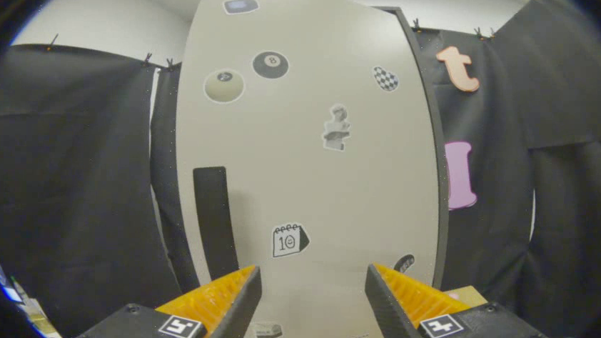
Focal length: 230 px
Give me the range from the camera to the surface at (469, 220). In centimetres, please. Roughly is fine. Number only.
74
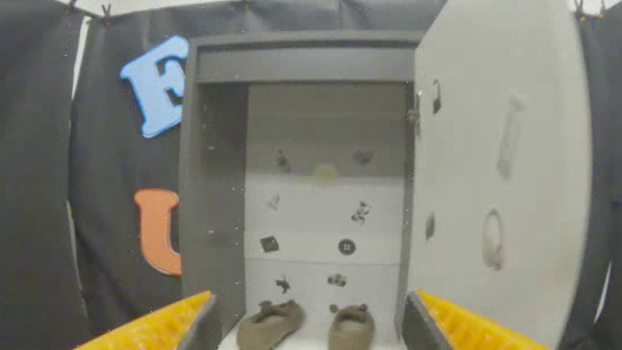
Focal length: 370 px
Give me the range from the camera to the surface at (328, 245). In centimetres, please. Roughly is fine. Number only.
79
